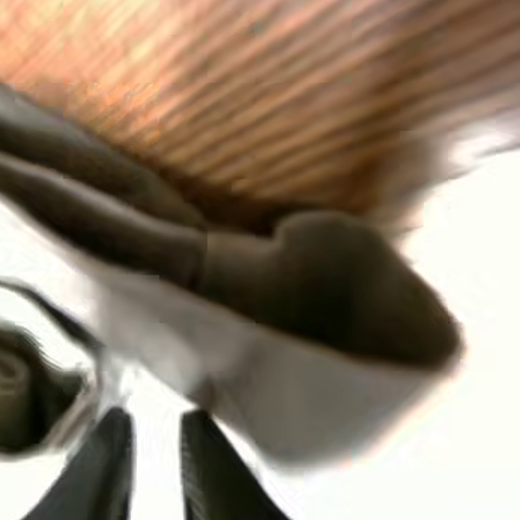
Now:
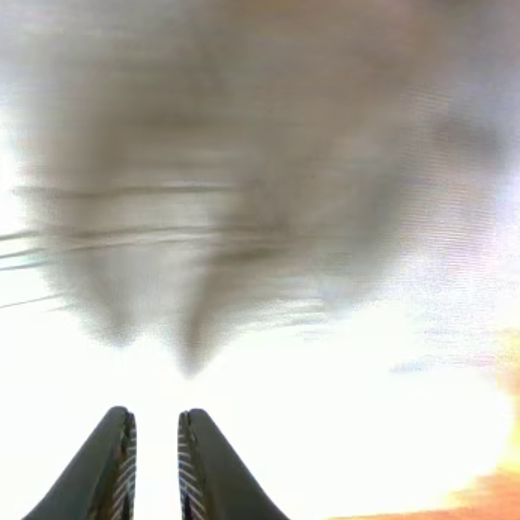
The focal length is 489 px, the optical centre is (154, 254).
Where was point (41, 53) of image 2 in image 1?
out of view
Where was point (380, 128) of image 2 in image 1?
out of view
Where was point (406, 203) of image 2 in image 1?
out of view
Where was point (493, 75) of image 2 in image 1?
out of view
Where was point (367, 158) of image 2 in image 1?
out of view
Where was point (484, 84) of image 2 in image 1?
out of view
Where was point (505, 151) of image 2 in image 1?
out of view
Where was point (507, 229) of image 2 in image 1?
out of view
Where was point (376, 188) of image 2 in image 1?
out of view
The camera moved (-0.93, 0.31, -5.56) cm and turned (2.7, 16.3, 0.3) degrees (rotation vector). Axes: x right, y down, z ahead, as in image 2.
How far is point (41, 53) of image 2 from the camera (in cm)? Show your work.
In image 1: out of view, so can't triangulate
Estimated depth ≈ 11.1 cm
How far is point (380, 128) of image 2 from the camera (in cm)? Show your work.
In image 1: out of view, so can't triangulate
Estimated depth ≈ 11.0 cm
